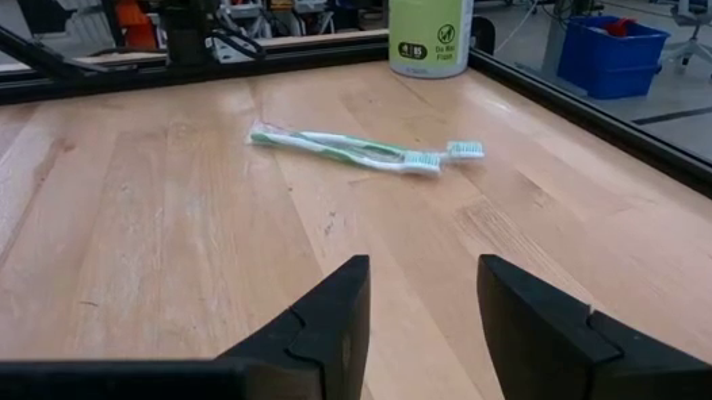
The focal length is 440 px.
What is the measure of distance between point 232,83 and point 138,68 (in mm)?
114

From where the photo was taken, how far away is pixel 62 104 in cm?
51.7

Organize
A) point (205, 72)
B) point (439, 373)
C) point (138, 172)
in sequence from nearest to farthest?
1. point (439, 373)
2. point (138, 172)
3. point (205, 72)

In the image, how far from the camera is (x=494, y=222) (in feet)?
1.01

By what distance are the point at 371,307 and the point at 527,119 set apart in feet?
1.00

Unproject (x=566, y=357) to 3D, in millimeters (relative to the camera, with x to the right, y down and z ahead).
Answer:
(31, 23, 63)

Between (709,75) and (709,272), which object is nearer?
(709,272)

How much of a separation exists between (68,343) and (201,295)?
0.07 metres

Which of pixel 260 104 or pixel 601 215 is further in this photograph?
pixel 260 104

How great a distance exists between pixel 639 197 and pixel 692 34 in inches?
159.67

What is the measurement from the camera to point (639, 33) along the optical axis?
8.248 ft

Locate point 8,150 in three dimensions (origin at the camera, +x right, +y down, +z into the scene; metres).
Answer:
(-0.324, -0.046, 0.423)

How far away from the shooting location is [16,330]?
0.24m

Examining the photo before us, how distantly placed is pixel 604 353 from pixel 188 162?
38.5 centimetres

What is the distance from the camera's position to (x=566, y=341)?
0.206 feet

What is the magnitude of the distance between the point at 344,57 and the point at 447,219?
1.258ft

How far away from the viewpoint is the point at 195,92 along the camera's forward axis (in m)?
0.54

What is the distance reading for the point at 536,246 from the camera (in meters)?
0.28

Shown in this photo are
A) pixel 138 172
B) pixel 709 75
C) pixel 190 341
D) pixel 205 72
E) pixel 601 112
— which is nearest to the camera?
pixel 190 341

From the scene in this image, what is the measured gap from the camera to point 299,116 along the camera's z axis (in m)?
0.47

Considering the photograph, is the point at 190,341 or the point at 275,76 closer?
the point at 190,341

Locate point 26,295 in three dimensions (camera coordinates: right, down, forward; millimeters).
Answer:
(-193, 56, 266)

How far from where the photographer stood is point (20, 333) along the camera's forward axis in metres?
0.24
